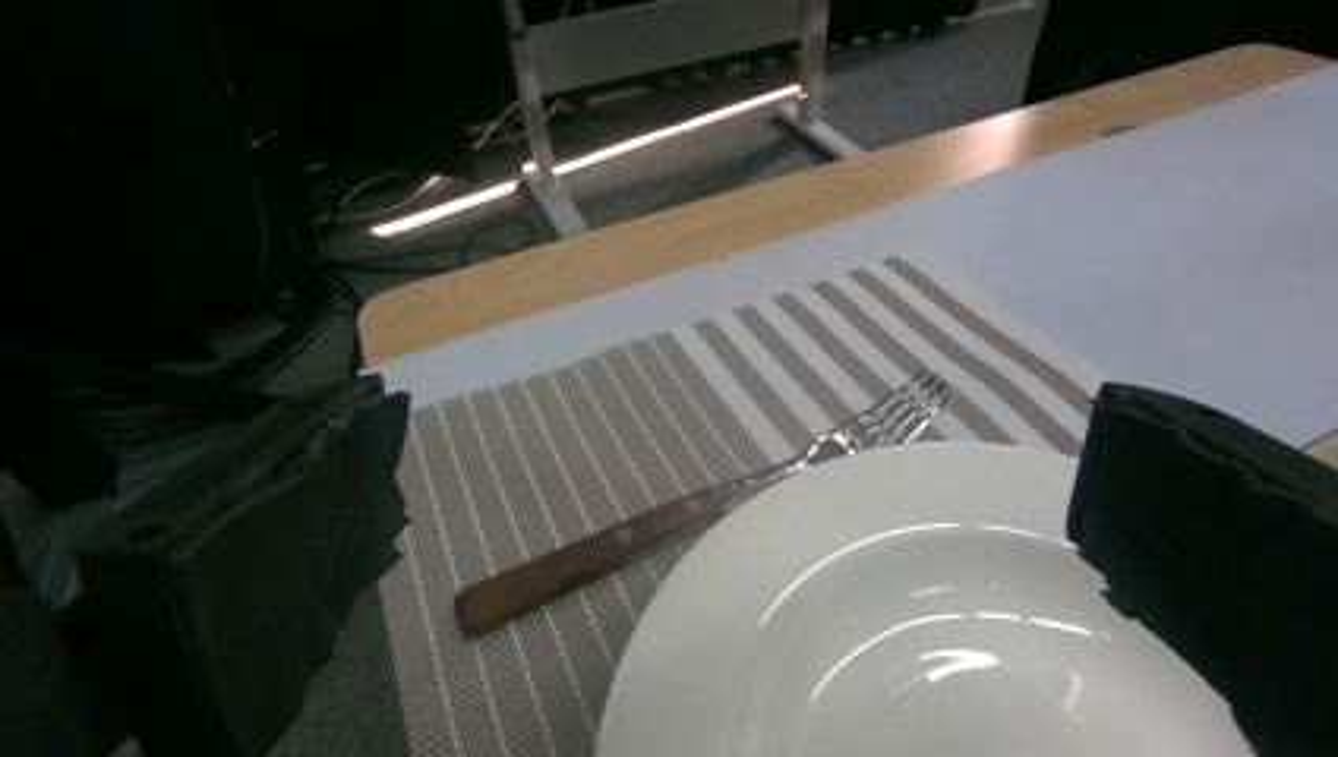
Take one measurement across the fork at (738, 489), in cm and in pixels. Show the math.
Real span ≈ 21.5 cm
Opposite edges: (462, 622), (949, 389)
Span in the image = √((949 − 462)² + (622 − 389)²) = 540 px
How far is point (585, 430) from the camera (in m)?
0.291
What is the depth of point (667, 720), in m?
0.175
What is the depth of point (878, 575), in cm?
21.0
